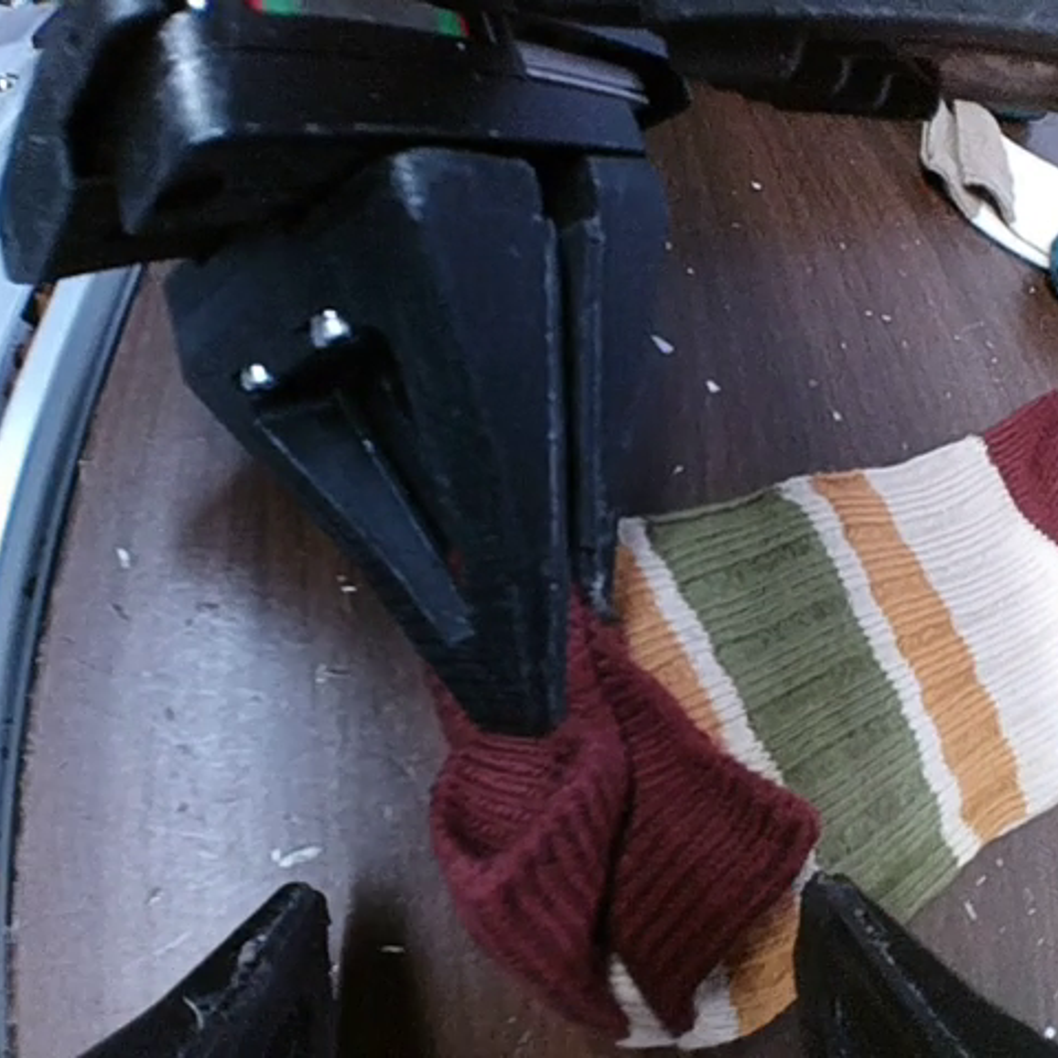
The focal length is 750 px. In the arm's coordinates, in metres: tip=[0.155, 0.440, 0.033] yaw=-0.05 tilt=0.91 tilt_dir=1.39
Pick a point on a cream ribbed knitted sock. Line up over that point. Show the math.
Cream ribbed knitted sock: pixel (933, 640)
Where the gripper would land: (566, 926)
Offset right in the picture ≈ 0.076 m
Offset up in the picture ≈ 0.047 m
Picture right, in the arm's axes = (cos(yaw), sin(yaw)) = (cos(-0.05), sin(-0.05)) = (0.999, -0.050)
Picture up, in the arm's axes = (-sin(yaw), cos(yaw)) = (0.050, 0.999)
Move = offset right * picture right + offset up * picture up = 0.076 * (0.999, -0.050) + 0.047 * (0.050, 0.999) = (0.078, 0.043) m
Goal = tip + move = (0.155, 0.440) + (0.078, 0.043) = (0.233, 0.483) m
Distance to move = sqrt(0.078^2 + 0.043^2) = 0.089 m
Lined up before the move (within 0.02 m)? 0.089 >= 0.02, so no
